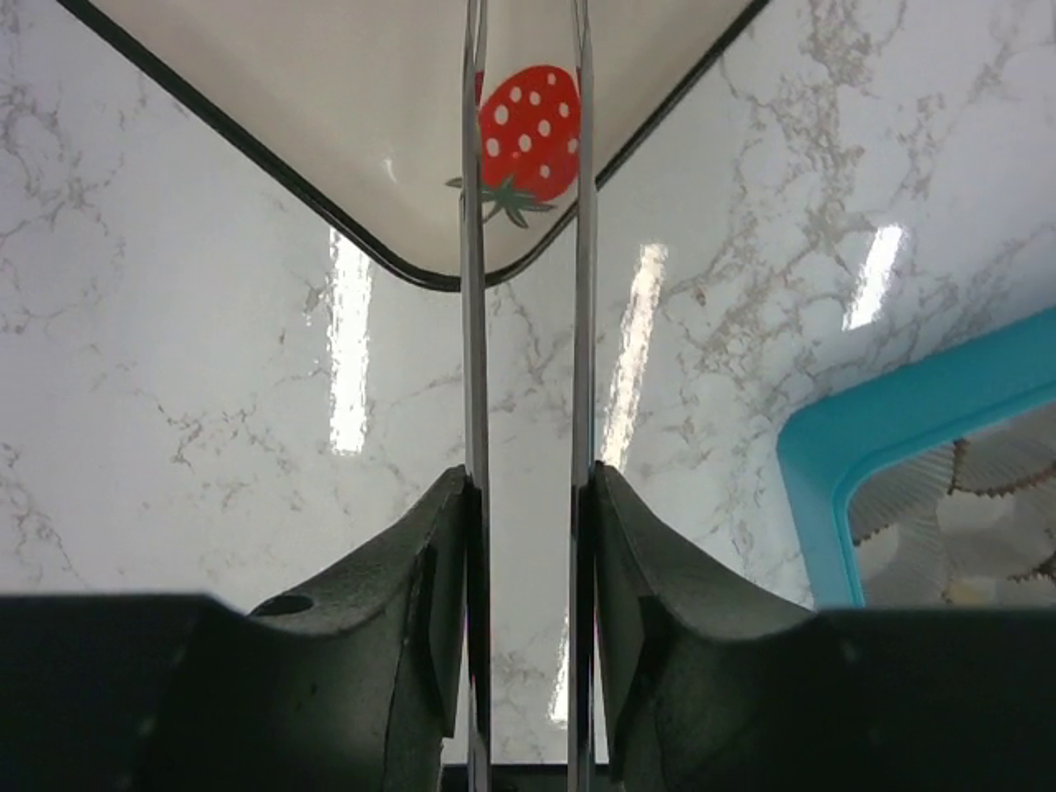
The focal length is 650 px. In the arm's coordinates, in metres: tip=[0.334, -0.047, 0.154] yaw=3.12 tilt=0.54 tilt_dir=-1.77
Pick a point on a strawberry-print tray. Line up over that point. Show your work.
Strawberry-print tray: pixel (339, 91)
Where the gripper would land: (499, 329)
Offset right in the image ≈ -0.058 m
Offset up in the image ≈ 0.095 m
Image right, in the arm's axes = (cos(yaw), sin(yaw)) = (cos(3.12), sin(3.12)) = (-1.000, 0.022)
Image up, in the arm's axes = (-sin(yaw), cos(yaw)) = (-0.022, -1.000)
Move = offset right * image right + offset up * image up = -0.058 * (-1.000, 0.022) + 0.095 * (-0.022, -1.000) = (0.056, -0.096) m
New position = tip + move = (0.334, -0.047) + (0.056, -0.096) = (0.390, -0.143) m
Distance to move = sqrt(0.056^2 + (-0.096)^2) = 0.111 m
Lined up before moving (within 0.02 m)? 0.111 >= 0.02, so no
